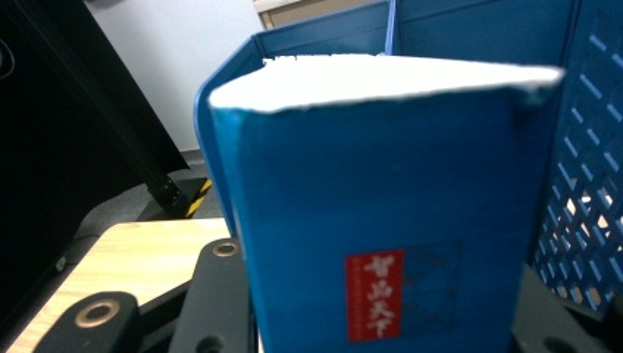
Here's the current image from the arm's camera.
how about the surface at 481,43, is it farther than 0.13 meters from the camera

yep

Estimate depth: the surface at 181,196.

about 1.63 meters

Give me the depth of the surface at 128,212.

about 1.63 meters

